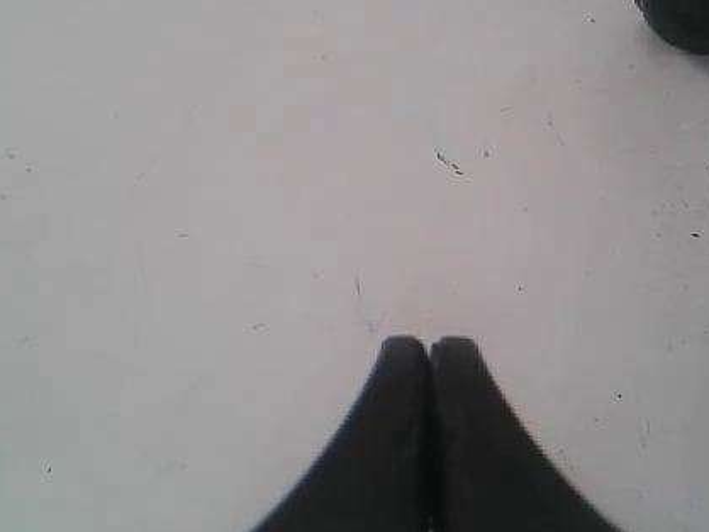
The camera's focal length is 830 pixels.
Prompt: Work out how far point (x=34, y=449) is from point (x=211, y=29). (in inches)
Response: 7.4 in

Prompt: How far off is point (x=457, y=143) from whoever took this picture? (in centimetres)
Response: 30.8 cm

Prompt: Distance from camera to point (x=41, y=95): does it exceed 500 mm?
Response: no

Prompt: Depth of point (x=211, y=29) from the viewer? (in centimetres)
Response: 34.1 cm

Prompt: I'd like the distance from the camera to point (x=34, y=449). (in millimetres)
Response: 220 mm

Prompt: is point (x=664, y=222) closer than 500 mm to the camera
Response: yes

